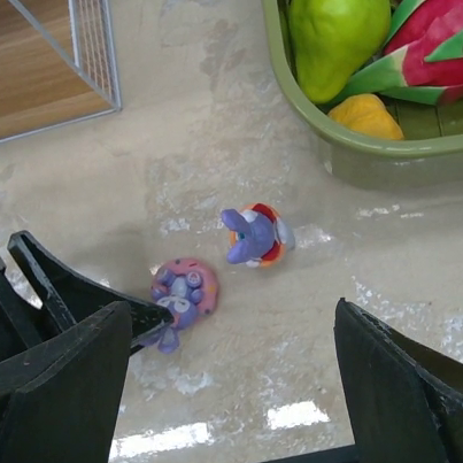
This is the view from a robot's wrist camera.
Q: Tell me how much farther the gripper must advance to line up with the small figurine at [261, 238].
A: 0.147 meters in the pointing direction.
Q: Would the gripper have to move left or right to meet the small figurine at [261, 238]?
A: Should be right.
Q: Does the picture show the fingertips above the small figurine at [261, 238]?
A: No.
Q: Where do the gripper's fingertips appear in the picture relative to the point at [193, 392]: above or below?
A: The gripper's fingertips appear above the point at [193, 392] in the picture.
